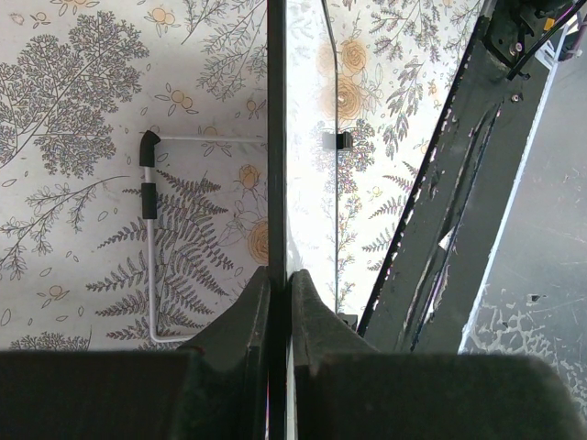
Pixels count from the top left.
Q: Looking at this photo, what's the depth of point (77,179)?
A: 26.7 centimeters.
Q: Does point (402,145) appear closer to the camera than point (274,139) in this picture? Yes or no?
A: No.
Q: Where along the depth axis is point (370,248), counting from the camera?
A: 36.9 centimeters.
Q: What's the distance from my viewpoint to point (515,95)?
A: 44.8 centimeters.
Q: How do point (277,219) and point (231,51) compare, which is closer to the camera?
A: Point (277,219).
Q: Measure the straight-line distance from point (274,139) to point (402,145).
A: 29.1 centimeters.
